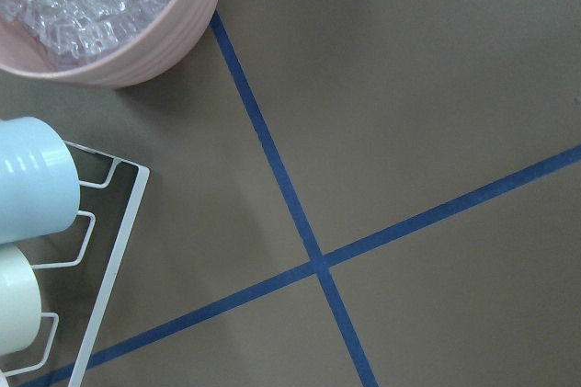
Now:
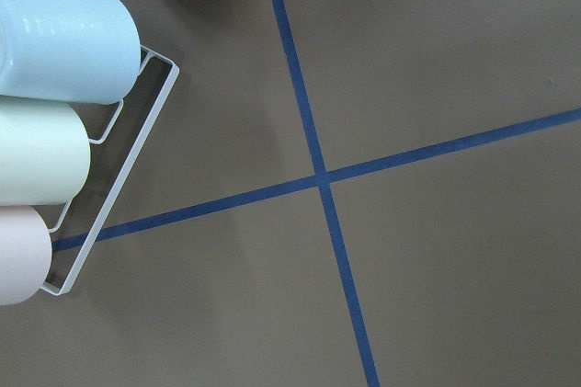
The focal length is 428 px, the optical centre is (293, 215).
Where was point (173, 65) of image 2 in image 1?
[139, 168]
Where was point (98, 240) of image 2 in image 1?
[90, 367]
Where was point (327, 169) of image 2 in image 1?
[323, 252]
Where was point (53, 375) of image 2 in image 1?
out of view
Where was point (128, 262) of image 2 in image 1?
out of view
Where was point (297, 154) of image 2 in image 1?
[286, 240]
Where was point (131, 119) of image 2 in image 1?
[106, 232]
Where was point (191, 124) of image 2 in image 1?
[169, 225]
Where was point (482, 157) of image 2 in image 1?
[509, 208]
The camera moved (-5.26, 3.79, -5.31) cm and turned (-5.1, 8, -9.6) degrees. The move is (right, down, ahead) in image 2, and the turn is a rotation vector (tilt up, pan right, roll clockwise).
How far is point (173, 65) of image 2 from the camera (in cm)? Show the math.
In image 1: (139, 168)
Lens distortion: small
Corrected for the turn = (139, 168) rotated by (5.1, -8, 9.6) degrees = (79, 92)
Parallax in x = 79 − 173 = -94 px
Pixels from centre = 79 − 293 = -214 px
Depth = (focal length × move right − pixels from centre × move ahead) / parallax = (428 × (-5.26) − (-214) × (-5.31)) / (-94) = (-2251.28 − 1136.34) / (-94) = -3387.62 / (-94) = 36.0 cm
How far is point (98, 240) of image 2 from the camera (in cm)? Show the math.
In image 1: (90, 367)
Lens distortion: small
Corrected for the turn = (90, 367) rotated by (5.1, -8, 9.6) degrees = (-4, 293)
Parallax in x = -4 − 98 = -102 px
Pixels from centre = -4 − 293 = -297 px
Depth = (focal length × move right − pixels from centre × move ahead) / parallax = (428 × (-5.26) − (-297) × (-5.31)) / (-102) = (-2251.28 − 1577.07) / (-102) = -3828.35 / (-102) = 37.5 cm
